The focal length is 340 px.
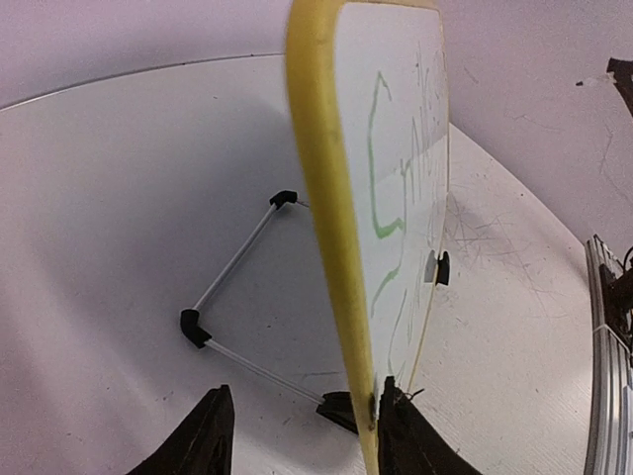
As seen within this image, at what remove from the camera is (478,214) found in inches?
17.23

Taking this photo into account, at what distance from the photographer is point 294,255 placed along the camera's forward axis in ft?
0.877

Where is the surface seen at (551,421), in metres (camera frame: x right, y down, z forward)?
(0.243, 0.189, 0.238)

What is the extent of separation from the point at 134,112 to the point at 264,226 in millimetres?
200

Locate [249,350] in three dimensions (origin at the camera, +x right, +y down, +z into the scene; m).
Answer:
(-0.037, 0.075, 0.202)

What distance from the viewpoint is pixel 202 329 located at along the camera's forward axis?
0.193 meters

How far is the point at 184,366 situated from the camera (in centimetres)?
17.9

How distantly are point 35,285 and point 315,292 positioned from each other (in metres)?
0.201

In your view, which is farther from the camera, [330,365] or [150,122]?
[150,122]

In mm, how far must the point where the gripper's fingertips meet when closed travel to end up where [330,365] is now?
128

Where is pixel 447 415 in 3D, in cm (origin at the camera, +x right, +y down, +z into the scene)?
(10.6, 13.9, 21.5)

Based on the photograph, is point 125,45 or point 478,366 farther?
point 125,45

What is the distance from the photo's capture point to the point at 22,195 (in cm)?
20.2

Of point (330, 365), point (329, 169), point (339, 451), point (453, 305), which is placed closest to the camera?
point (329, 169)

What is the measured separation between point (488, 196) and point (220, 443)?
1.751ft

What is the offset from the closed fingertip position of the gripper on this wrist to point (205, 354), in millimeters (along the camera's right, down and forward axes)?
(-63, 23, 96)

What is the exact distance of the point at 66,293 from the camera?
0.574 feet

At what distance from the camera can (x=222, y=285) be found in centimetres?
22.5

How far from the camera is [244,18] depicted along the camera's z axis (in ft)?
1.567

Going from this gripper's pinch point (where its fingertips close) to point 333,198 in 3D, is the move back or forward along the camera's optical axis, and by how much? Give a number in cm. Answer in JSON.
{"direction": "back", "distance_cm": 2.5}

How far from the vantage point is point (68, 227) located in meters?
0.203

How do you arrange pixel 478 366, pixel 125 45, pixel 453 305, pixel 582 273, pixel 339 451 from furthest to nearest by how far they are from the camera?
pixel 582 273 → pixel 125 45 → pixel 453 305 → pixel 478 366 → pixel 339 451

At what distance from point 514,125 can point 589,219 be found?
0.900 ft

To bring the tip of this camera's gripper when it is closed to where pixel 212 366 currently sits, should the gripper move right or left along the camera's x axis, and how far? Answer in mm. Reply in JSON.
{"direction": "left", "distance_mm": 58}

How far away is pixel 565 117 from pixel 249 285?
0.697 metres

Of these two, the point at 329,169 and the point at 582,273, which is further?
the point at 582,273

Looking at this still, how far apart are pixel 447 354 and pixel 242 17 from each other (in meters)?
0.555
